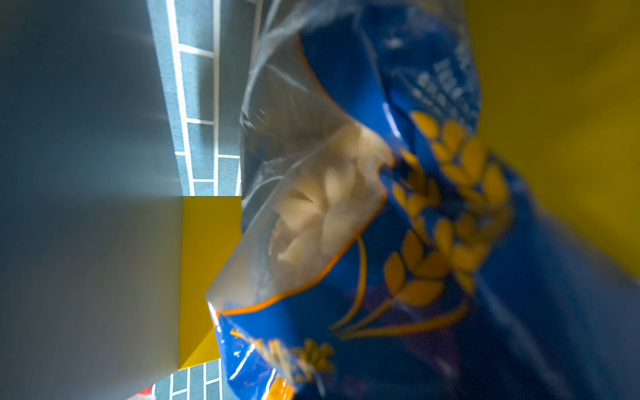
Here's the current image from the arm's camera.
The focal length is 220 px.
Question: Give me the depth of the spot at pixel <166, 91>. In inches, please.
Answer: 11.3

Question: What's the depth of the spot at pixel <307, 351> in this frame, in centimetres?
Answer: 7.1

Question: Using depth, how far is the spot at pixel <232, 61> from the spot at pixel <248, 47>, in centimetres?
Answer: 2.7

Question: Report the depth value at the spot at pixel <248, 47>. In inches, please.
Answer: 11.0

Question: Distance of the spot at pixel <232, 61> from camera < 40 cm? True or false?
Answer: True

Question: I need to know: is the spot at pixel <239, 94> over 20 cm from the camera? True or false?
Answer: True

